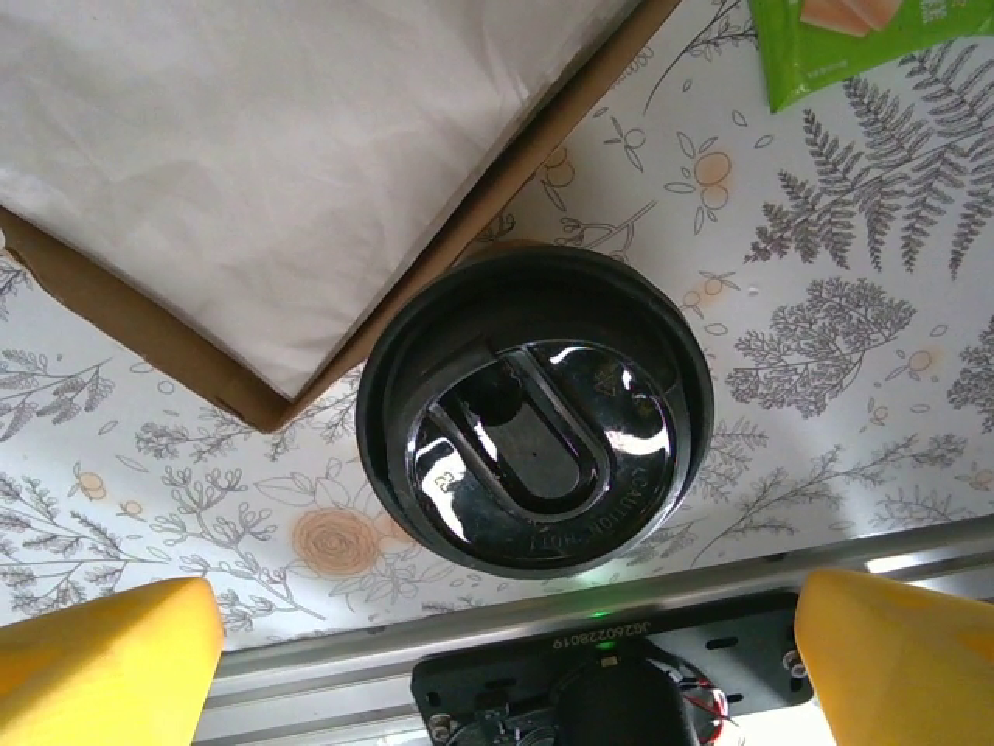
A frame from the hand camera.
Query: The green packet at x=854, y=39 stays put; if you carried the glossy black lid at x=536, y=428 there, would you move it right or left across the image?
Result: Right.
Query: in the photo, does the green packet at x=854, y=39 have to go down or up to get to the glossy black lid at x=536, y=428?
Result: Down.
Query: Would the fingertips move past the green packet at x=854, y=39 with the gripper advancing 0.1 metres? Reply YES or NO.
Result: NO.
